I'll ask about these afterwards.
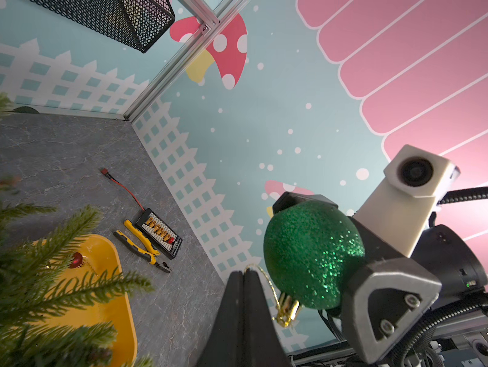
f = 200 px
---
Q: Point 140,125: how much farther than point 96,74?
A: 22.4 cm.
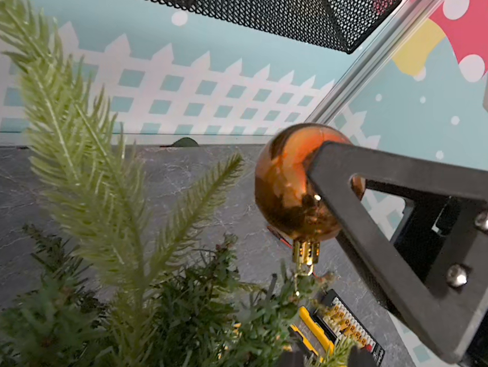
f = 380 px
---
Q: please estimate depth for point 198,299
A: 16.6 cm.
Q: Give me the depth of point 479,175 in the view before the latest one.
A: 49.5 cm.
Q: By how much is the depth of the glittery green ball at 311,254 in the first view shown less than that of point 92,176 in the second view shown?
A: 4.6 cm.
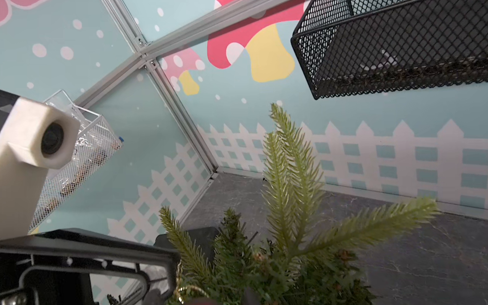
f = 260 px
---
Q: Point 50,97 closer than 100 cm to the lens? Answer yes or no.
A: Yes.
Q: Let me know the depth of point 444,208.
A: 52.8 cm.
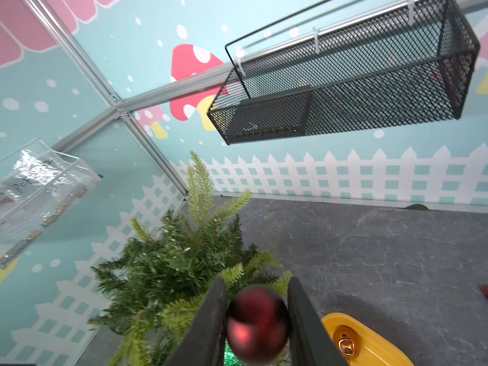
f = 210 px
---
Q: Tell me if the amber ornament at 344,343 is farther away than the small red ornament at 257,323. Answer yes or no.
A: Yes.
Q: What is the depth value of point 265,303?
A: 7.7 cm.
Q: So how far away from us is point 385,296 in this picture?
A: 41.3 cm.
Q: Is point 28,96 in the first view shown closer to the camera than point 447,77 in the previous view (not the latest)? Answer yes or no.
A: No.
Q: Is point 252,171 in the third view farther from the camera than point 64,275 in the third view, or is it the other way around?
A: Point 252,171 in the third view.
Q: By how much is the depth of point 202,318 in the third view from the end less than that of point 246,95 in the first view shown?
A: 45.1 cm.
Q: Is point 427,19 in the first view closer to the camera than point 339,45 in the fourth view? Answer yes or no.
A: No.
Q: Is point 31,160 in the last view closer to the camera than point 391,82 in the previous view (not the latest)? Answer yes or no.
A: No.
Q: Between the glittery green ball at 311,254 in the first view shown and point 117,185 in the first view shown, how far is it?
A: 60.7 cm.
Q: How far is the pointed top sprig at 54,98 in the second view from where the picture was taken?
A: 13.9 cm.
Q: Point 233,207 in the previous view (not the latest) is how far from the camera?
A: 72.3 cm.
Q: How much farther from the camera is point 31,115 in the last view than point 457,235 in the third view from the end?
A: 46.9 cm.
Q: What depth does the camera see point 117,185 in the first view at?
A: 56.5 cm.
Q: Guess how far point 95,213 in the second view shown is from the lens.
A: 14.6 cm.
